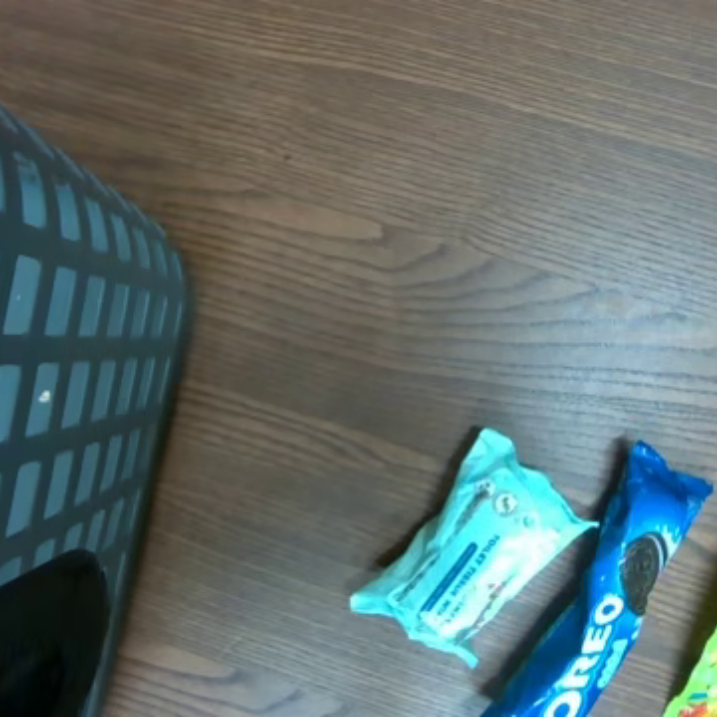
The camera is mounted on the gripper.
Query: From the wrist camera, does the blue Oreo pack show up left or right of the gripper? Reply in plain English.
Result: Right, I think.
Query: Up or down, and how much, to bring the fingers in line with the blue Oreo pack in the wrist camera picture? Reply in plain English.
Result: Go 23.4 cm down.
Query: Project the fingertip-to-blue Oreo pack vector onto the approach axis: how long is it? Reply in plain English.
Result: That'd be 16.1 cm.
